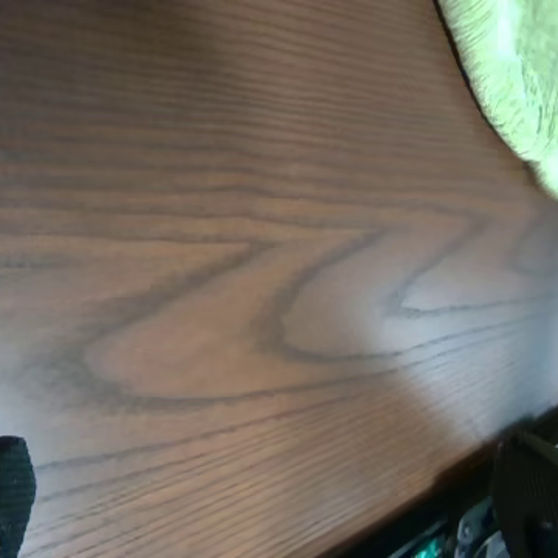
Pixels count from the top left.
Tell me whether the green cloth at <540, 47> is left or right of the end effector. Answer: right
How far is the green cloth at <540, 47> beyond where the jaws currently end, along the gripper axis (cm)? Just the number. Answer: 29.3
